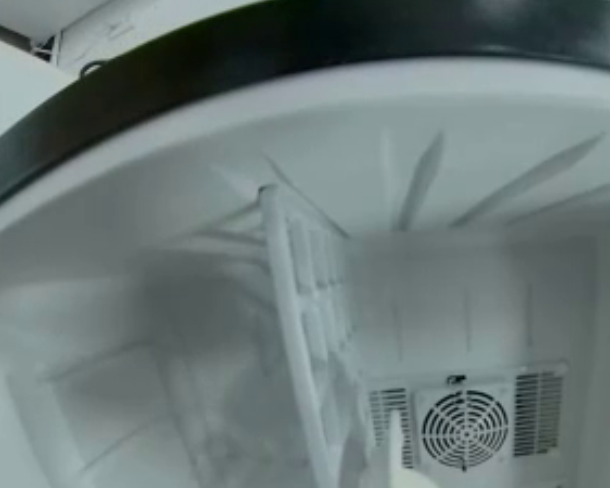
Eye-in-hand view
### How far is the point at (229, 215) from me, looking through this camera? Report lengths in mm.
130 mm

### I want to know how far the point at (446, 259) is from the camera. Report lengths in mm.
245 mm

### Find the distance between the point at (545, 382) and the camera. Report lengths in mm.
213 mm

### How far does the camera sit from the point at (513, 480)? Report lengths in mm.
209 mm

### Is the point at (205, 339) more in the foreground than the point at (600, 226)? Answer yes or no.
no

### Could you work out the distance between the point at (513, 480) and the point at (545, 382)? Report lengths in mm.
108 mm

